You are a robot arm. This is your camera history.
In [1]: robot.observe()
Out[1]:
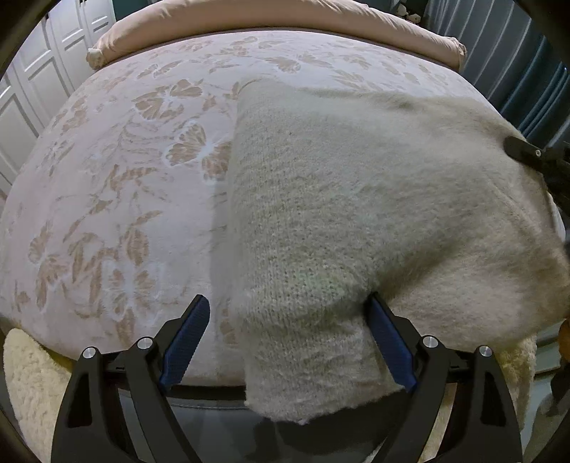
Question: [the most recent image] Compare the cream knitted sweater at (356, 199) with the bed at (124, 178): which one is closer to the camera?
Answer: the cream knitted sweater

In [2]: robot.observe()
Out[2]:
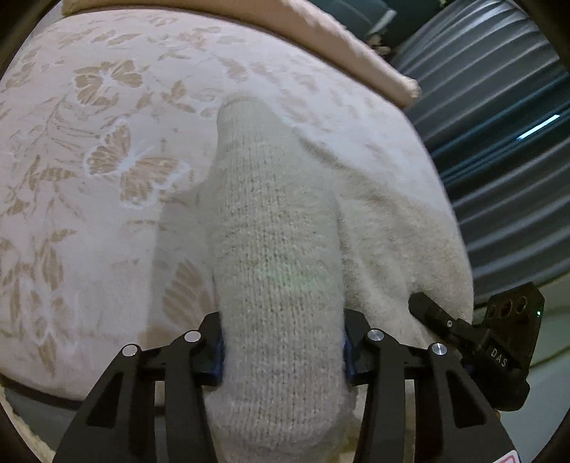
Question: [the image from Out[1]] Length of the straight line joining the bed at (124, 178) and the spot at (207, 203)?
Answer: about 11.7 cm

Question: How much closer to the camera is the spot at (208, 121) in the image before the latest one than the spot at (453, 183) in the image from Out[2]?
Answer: 92.1 cm

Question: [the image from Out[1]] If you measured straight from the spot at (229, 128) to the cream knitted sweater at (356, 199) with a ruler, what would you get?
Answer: about 18.7 cm

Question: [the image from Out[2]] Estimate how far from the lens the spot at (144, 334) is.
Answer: about 12.8 cm

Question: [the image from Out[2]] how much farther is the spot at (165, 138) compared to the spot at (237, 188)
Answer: about 9.6 cm

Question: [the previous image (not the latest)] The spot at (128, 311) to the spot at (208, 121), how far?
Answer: about 22.6 cm

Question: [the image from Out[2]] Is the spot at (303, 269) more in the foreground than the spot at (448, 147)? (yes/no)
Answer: yes

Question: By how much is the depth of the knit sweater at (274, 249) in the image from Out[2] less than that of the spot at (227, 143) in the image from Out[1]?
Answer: 12.9 cm

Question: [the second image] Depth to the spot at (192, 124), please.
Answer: about 21.4 cm

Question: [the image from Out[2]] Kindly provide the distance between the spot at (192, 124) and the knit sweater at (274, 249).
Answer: about 21.7 cm

